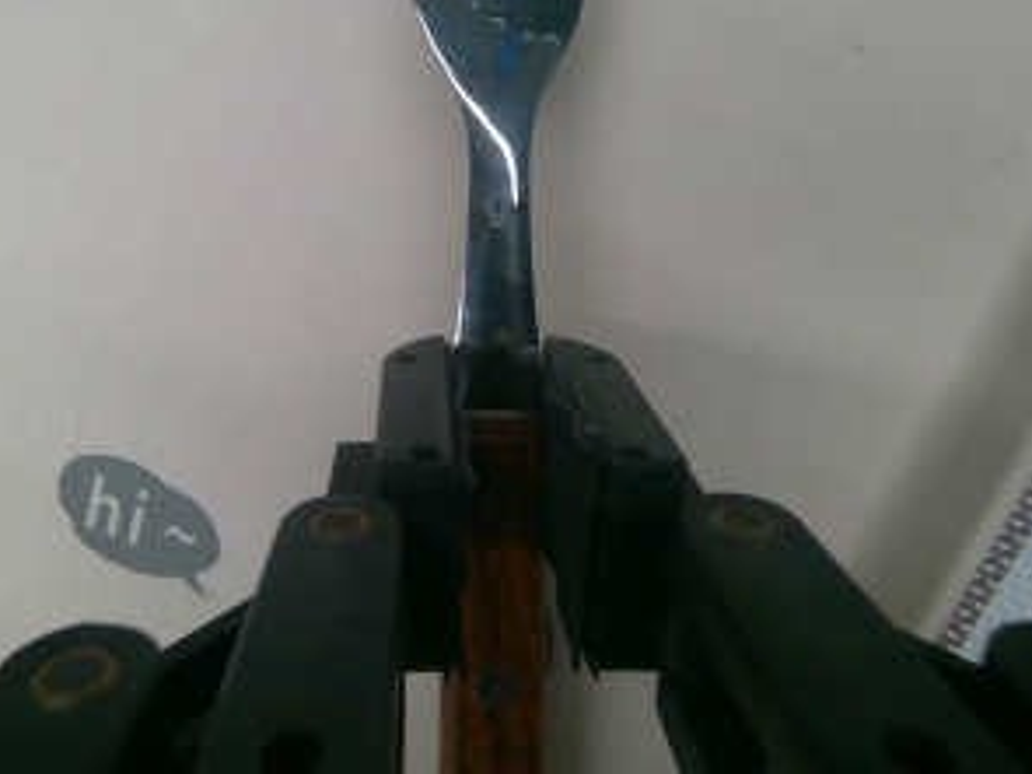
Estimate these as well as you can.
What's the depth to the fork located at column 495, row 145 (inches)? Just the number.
3.6
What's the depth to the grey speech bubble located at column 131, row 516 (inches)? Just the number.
5.3
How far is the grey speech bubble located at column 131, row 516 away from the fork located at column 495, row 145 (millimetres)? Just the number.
92
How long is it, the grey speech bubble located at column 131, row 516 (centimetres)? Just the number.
3.3
